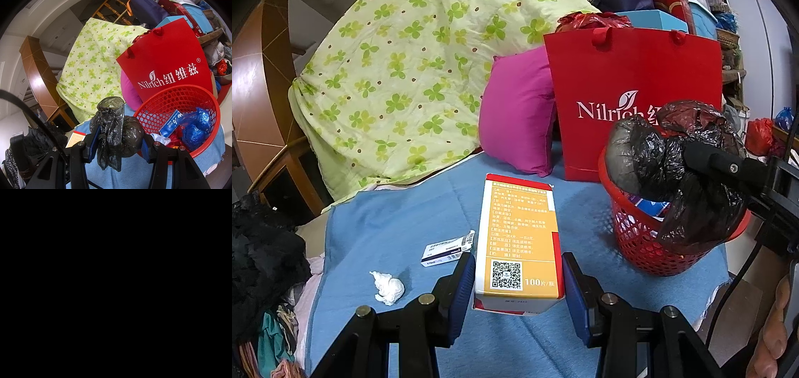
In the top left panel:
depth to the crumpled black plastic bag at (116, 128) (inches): 3
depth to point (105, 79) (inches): 44
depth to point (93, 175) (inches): 11
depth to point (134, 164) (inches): 10
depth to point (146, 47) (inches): 9
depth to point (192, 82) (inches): 8
